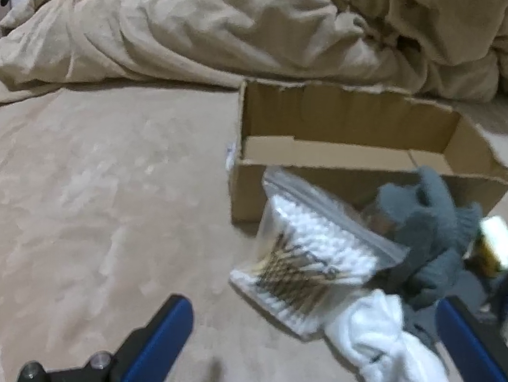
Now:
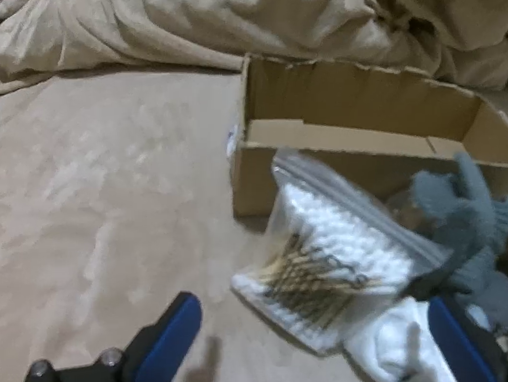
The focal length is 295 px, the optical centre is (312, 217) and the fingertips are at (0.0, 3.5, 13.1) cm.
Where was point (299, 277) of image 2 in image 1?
[283, 271]
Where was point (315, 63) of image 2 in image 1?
[304, 86]
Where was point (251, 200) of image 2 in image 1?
[247, 208]
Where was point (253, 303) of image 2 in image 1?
[247, 293]
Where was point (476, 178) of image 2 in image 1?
[439, 188]
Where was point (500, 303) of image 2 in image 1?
[468, 299]
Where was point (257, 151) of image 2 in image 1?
[251, 167]
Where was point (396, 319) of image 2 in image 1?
[366, 307]
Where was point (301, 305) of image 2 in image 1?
[285, 294]
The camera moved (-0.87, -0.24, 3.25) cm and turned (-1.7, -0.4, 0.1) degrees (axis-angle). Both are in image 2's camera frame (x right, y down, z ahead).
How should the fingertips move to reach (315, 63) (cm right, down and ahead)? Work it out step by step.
Same point in image 1: (304, 86)
Lens distortion: too large to triangulate
Depth by eye ~ 23.1 cm
Right of the camera ~ 0.2 cm
Down from the camera ~ -13.4 cm
From the fingertips = (right, down, depth) - fingertips = (0.2, -13.4, 23.1) - (0.0, 3.5, 13.1) = (0.2, -16.9, 10.0) cm
If I closed now, would that point be between the fingertips? no
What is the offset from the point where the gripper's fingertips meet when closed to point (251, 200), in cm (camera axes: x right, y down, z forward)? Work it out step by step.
Same point in image 1: (247, 208)
Lens distortion: small
Without the rotation = (247, 208) rotated by (1.7, 0.4, -0.1) degrees = (249, 199)
Disparity in x = 249 - 251 = -2 px, too small to triangulate
Depth by eye ~ 18.5 cm
Right of the camera = (x - centre x) * depth / focal length = (251 - 312) * 18.5 / 295 = -3.8 cm
Down from the camera = (y - centre y) * depth / focal length = (200 - 217) * 18.5 / 295 = -1.1 cm
From the fingertips = (right, down, depth) - fingertips = (-3.8, -1.1, 18.5) - (0.0, 3.5, 13.1) = (-3.8, -4.6, 5.4) cm
If I closed now, would that point be between the fingertips? no
